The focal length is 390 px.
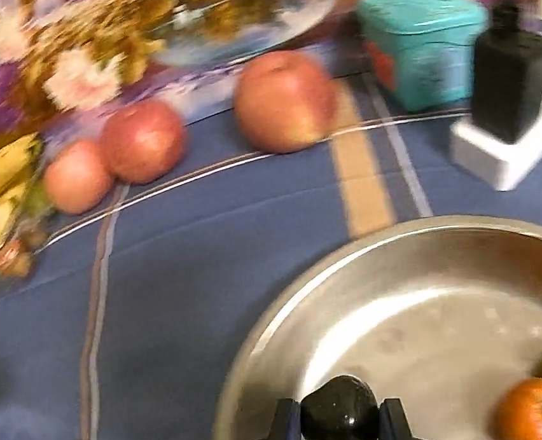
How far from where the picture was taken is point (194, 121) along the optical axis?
1.221ft

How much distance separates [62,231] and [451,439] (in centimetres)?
37.0

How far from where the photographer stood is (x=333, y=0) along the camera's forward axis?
0.296 meters

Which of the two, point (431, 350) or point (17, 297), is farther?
point (17, 297)

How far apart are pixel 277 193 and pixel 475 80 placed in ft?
0.486

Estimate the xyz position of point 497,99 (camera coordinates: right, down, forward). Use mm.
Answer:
(123, -76, 189)

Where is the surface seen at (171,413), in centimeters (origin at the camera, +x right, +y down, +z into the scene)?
(-6.1, 10.7, 20.1)

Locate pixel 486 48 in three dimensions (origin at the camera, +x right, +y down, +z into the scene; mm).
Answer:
(108, -100, 173)

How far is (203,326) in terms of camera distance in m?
0.227

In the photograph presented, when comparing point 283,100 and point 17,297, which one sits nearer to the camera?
point 283,100

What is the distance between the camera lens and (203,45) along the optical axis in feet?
1.060

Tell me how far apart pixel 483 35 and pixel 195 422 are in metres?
0.267

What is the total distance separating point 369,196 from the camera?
0.242 m

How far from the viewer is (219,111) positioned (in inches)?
14.43

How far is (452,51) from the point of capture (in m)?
0.241

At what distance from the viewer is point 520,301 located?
0.170 m

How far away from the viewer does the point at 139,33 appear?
31.0 cm

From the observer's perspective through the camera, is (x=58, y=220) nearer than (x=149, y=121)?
No

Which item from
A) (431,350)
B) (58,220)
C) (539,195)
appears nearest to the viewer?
(431,350)

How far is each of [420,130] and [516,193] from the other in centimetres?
8.5

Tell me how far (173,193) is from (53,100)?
0.182 metres

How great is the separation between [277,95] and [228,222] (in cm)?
9.3

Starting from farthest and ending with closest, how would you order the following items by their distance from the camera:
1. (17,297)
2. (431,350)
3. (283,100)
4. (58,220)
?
(58,220) → (17,297) → (283,100) → (431,350)
